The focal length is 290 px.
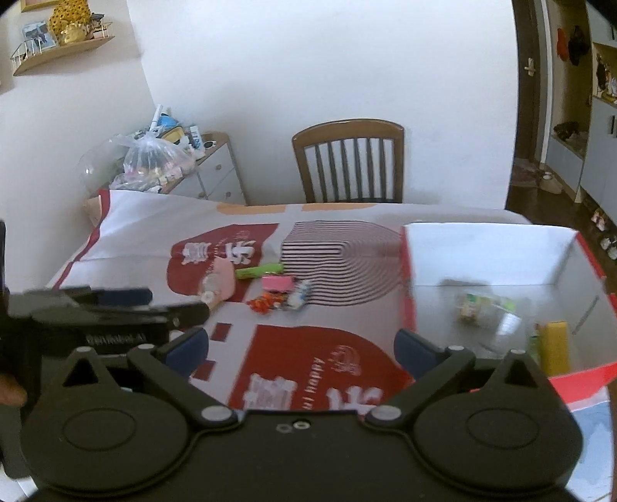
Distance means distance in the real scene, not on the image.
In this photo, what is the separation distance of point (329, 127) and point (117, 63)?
3.296 ft

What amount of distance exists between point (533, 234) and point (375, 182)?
95.8 centimetres

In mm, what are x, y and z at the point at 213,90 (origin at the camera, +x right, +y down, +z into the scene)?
(-395, -764, 1061)

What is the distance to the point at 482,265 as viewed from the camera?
0.350 m

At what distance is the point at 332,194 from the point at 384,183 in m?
0.237

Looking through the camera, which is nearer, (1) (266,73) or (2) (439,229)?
(2) (439,229)

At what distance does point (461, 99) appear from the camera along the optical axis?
2.873 ft

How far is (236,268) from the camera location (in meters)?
0.506

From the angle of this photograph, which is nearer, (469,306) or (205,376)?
(469,306)

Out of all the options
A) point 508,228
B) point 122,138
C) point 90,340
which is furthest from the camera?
point 122,138

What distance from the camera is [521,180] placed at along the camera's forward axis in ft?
6.359

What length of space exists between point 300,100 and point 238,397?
1102mm

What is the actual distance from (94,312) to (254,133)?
120.8 centimetres

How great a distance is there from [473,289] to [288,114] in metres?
1.029

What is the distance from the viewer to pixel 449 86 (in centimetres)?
85.5

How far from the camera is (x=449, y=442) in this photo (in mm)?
43

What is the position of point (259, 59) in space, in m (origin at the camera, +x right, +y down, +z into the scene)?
(-0.178, -0.827, 0.941)

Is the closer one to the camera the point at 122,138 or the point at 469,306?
the point at 469,306

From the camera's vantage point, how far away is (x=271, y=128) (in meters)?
1.147

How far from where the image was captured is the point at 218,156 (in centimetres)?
113.3

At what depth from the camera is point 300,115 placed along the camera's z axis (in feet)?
3.557

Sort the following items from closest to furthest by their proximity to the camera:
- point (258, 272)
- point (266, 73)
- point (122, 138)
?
point (258, 272), point (122, 138), point (266, 73)

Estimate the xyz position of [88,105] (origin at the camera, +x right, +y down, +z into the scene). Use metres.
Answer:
(-0.836, -0.616, 0.754)
